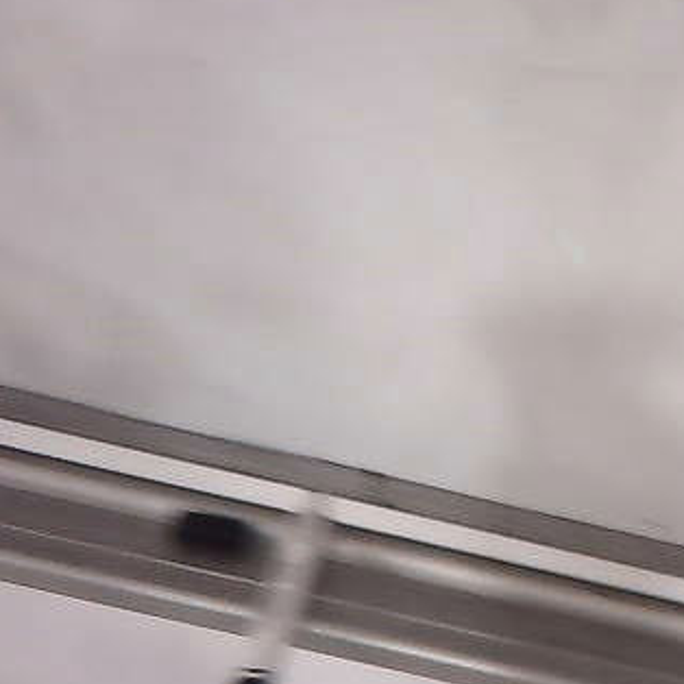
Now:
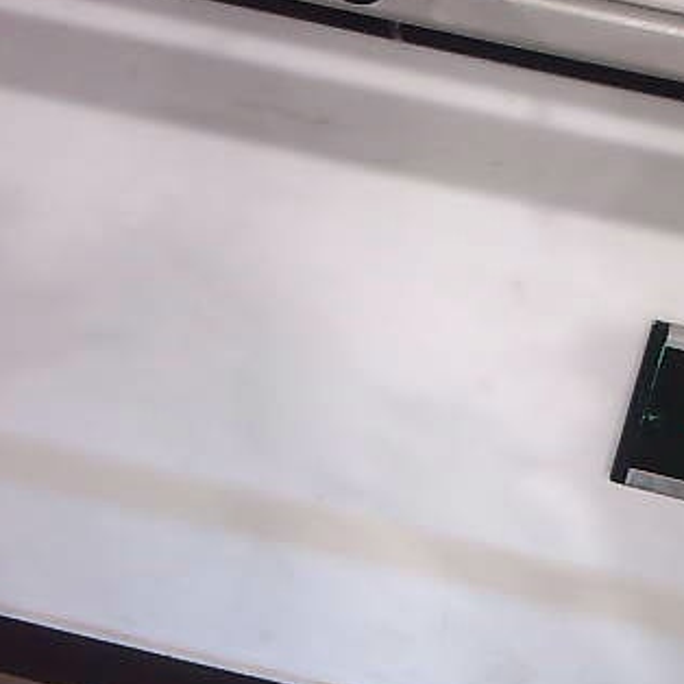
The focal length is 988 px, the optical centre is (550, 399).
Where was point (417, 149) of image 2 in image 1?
hidden
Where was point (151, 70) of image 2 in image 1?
hidden
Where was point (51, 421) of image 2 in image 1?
out of view
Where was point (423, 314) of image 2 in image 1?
hidden
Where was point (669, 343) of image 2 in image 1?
hidden
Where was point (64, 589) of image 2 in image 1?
out of view
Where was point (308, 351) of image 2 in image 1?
hidden
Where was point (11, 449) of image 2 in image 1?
out of view
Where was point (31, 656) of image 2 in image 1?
out of view
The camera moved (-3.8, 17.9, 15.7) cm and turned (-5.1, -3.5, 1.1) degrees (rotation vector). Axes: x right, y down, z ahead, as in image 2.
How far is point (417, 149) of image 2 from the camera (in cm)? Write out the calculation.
In image 1: hidden, so can't triangulate
Estimated depth ≈ 70.5 cm
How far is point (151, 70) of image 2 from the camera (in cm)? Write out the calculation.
In image 1: hidden, so can't triangulate
Estimated depth ≈ 70.6 cm
